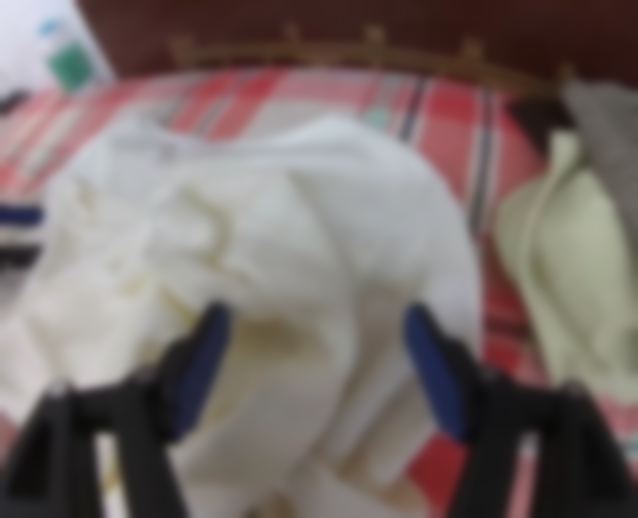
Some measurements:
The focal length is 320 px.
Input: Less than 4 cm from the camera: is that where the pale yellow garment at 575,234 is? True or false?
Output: False.
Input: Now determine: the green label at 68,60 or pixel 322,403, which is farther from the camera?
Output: The green label at 68,60.
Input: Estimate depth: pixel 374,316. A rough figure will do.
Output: 13 cm.
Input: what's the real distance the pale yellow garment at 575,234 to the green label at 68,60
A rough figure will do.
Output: 62 cm.
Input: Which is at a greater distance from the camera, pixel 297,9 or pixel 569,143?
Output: Pixel 297,9.
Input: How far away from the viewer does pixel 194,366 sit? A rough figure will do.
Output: 8 cm.
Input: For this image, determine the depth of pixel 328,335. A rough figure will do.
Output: 12 cm.
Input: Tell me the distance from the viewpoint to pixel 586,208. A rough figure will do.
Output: 9 cm.
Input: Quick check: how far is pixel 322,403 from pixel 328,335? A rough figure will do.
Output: 3 cm.
